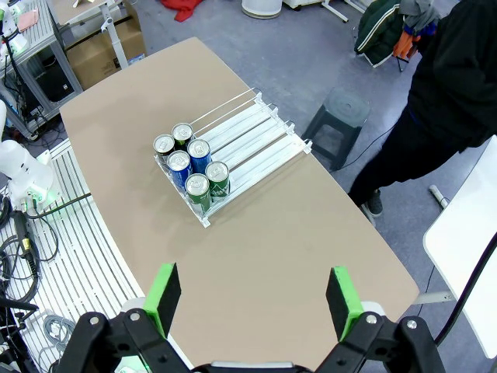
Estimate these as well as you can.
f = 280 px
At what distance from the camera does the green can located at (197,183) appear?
58.9 cm
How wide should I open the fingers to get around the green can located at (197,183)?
4.5 cm
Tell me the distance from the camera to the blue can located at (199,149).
62.0 cm
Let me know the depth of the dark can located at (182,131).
65.6 cm
